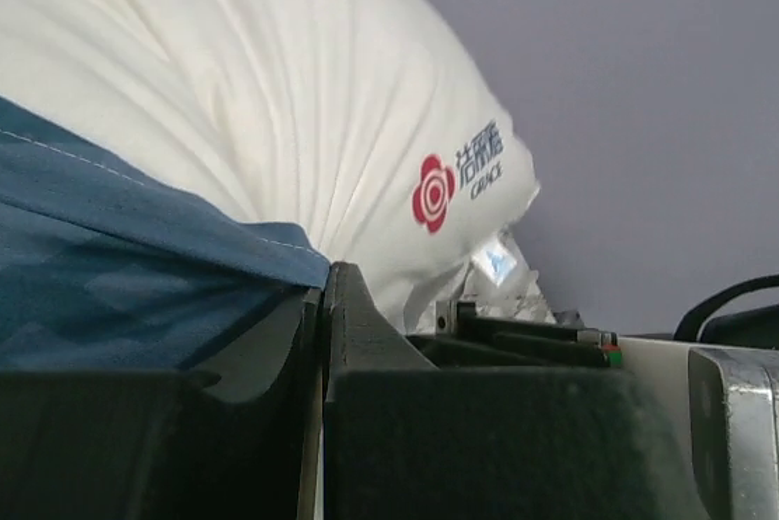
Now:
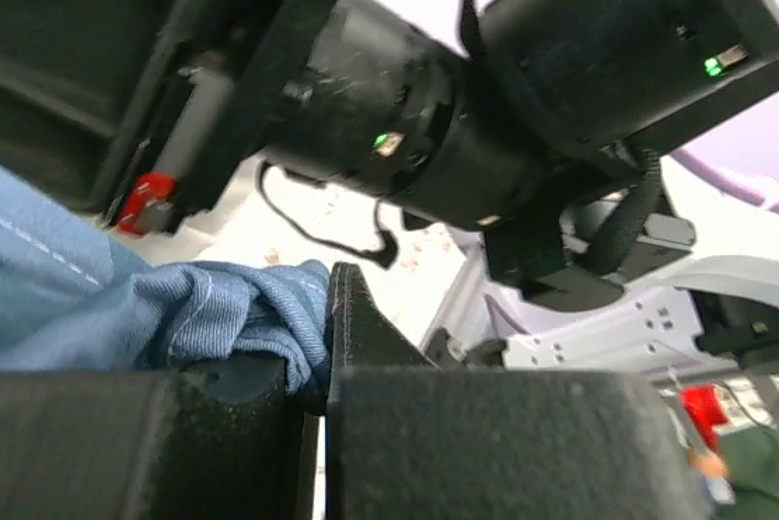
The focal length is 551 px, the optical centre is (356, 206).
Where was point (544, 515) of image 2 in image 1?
on the gripper
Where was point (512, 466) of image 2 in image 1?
on the gripper
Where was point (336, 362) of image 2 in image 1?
on the gripper
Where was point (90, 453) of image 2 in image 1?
on the gripper
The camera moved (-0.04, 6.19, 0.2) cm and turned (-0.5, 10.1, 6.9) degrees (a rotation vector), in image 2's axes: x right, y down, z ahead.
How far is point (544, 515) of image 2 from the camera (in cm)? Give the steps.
Same point in image 1: it moves with the camera, so can't triangulate
Depth: about 2.8 cm
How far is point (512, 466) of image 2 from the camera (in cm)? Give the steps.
Same point in image 1: it moves with the camera, so can't triangulate
Depth: about 3.0 cm
